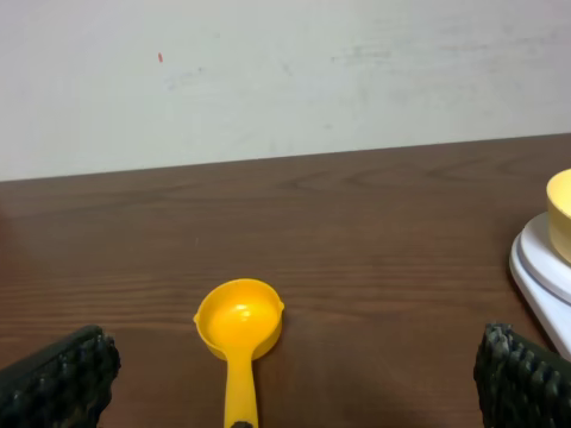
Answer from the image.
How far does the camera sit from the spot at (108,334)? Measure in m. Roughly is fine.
About 0.33 m.
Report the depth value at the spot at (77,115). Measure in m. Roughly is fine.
About 0.60 m.
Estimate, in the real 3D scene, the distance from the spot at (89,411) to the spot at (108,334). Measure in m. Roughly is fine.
About 0.27 m.
